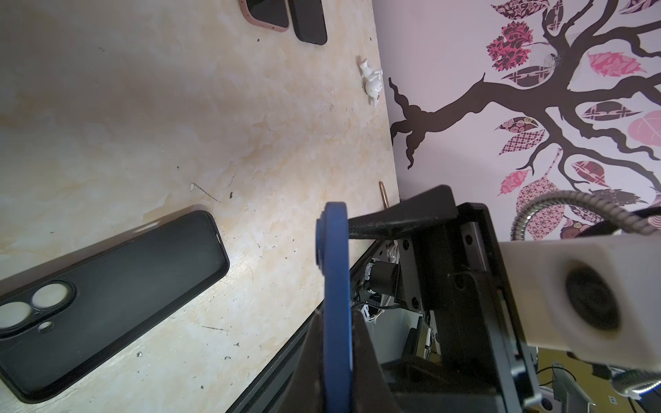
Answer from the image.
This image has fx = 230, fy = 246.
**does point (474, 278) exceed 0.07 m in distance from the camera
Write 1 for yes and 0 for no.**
1

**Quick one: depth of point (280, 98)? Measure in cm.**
32.9 cm.

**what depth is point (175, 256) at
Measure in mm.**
220 mm.

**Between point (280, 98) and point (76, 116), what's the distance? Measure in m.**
0.209 m.

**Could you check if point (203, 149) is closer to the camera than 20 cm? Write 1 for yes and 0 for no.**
0

